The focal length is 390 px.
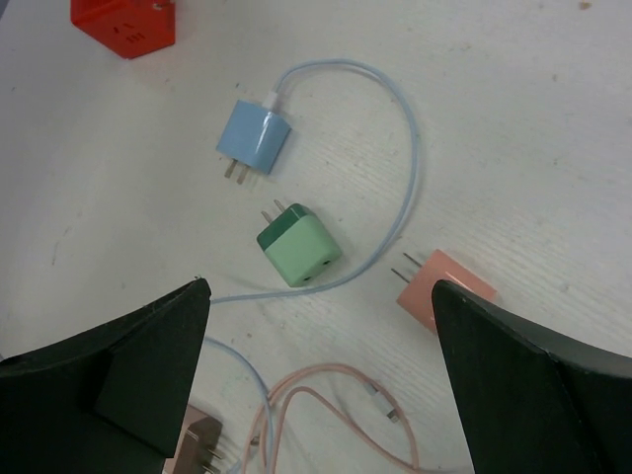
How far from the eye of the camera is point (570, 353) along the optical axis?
79 millimetres

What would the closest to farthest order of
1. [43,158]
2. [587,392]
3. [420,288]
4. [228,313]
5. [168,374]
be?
[587,392] → [168,374] → [420,288] → [228,313] → [43,158]

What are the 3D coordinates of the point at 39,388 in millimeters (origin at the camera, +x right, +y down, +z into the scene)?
(-46, 23, 62)

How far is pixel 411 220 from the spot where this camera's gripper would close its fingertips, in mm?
130

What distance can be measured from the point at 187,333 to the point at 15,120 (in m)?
0.451

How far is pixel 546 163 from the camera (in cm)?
23.4

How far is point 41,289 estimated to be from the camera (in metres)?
0.380

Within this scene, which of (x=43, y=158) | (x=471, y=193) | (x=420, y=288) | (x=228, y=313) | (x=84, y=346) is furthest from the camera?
(x=43, y=158)

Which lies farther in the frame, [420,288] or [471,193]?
[471,193]

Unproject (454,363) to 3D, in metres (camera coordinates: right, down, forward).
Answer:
(0.042, 0.039, 0.125)

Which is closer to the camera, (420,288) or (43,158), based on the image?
(420,288)

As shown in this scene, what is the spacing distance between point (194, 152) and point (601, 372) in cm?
32.5

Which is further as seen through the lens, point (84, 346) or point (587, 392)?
point (84, 346)

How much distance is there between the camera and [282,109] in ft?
0.997

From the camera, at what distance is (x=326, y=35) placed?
29.7 centimetres

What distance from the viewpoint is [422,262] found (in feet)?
0.835

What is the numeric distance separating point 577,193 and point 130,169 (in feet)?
1.158

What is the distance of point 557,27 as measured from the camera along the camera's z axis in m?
0.240

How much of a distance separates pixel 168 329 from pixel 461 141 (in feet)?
0.709

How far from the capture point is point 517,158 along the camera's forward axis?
240 millimetres

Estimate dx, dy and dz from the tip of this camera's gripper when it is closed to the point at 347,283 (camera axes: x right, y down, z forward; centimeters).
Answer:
(1.7, 1.0, 12.2)

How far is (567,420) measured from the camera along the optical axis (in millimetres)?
67

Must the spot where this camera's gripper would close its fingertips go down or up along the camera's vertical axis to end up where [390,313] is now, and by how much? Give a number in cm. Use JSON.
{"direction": "down", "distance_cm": 2.9}

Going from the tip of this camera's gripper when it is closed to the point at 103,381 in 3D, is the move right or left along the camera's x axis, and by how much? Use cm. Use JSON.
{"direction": "left", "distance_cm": 4.4}

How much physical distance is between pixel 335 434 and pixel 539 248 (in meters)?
0.178

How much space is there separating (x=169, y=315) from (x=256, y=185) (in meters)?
0.204

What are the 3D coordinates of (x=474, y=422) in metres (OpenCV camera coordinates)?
(0.043, 0.051, 0.109)
